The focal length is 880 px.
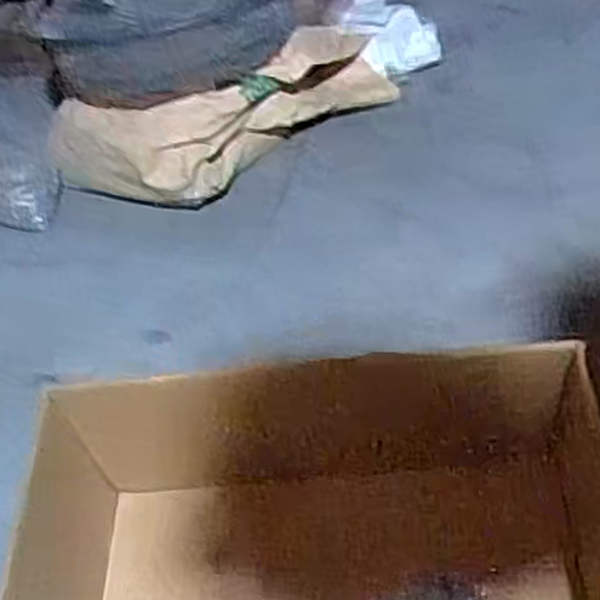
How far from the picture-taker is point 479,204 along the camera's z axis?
138.6cm

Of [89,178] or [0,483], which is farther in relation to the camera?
[89,178]

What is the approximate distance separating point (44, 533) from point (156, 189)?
57.5cm

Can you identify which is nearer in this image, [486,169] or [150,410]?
[150,410]

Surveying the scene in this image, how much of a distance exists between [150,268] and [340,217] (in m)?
0.295

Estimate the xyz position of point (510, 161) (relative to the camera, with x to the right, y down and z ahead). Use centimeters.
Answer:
(32.2, -21.0, 135.6)

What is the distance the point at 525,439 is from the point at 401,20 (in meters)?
0.864

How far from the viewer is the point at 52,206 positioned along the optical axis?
4.340 feet

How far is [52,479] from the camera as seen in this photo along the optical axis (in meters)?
0.877

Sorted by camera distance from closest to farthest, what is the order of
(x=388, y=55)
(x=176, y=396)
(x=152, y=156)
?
(x=176, y=396)
(x=152, y=156)
(x=388, y=55)

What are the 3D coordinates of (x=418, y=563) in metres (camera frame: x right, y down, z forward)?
(0.125, 0.277, 0.912)

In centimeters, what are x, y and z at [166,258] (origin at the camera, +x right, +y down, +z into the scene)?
(-19.8, -6.1, 133.4)

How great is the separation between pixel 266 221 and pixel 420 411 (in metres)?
0.535

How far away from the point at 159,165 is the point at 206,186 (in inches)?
2.88

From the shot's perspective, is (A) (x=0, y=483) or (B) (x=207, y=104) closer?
(A) (x=0, y=483)

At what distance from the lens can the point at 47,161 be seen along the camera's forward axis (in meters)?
1.301

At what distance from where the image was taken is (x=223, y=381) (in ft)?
2.910

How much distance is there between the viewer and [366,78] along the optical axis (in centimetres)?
145.8

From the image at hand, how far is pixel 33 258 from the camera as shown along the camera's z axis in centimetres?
131.4

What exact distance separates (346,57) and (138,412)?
2.688 feet

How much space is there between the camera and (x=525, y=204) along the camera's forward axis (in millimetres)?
1382

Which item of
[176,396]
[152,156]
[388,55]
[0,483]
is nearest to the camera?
[176,396]

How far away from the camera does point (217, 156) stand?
130.5cm
